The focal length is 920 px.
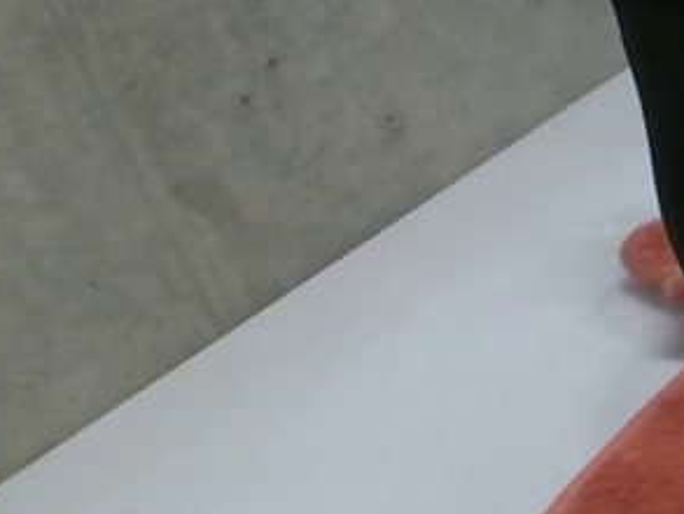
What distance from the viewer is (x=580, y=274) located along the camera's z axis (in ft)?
1.692

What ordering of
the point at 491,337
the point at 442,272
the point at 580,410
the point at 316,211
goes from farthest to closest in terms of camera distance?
the point at 316,211 → the point at 442,272 → the point at 491,337 → the point at 580,410

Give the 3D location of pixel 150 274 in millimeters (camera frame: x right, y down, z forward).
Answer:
(-145, 13, 685)

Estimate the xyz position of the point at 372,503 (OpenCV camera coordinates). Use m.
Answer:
(0.012, 0.103, 0.394)

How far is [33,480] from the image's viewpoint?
607 mm

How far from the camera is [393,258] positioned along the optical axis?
2.280 feet

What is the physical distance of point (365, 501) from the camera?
398 mm

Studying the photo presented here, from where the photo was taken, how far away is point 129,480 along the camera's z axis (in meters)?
0.529

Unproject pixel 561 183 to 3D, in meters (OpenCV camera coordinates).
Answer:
(0.156, -0.054, 0.679)

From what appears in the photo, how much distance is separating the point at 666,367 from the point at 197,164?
1.342 ft

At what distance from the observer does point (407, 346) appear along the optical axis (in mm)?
527

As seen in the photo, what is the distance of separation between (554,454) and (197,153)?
0.413 metres

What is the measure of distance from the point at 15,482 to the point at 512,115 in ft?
1.736

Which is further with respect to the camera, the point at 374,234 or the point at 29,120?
the point at 374,234

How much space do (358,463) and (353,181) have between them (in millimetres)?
377

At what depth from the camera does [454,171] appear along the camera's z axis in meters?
0.822

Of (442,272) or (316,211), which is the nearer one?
(442,272)

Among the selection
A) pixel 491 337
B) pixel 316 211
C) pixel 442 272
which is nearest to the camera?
pixel 491 337

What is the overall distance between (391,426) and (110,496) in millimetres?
179

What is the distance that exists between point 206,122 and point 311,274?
15.1 centimetres

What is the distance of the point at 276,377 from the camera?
1.894 ft

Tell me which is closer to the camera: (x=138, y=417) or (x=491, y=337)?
(x=491, y=337)

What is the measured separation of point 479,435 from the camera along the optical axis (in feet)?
1.334
